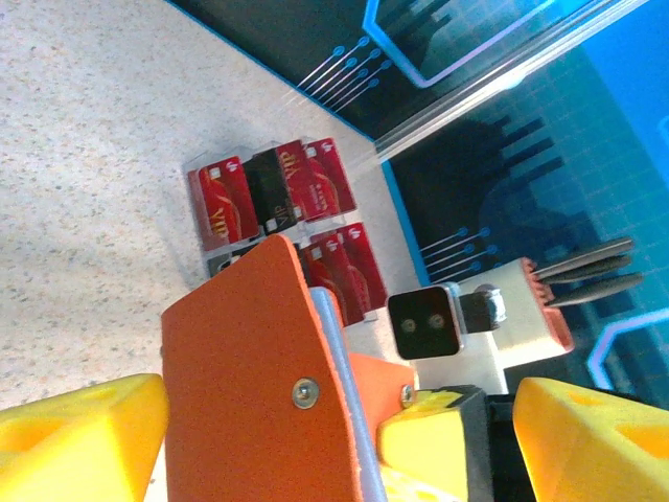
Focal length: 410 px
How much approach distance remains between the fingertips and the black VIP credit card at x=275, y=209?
Approx. 11.8 in.
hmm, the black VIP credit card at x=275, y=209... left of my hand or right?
I'd say left.
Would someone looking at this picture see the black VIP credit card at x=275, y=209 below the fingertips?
No.
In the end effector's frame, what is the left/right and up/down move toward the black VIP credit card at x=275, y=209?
The gripper should go 2.5 in to the left and 2.8 in down.
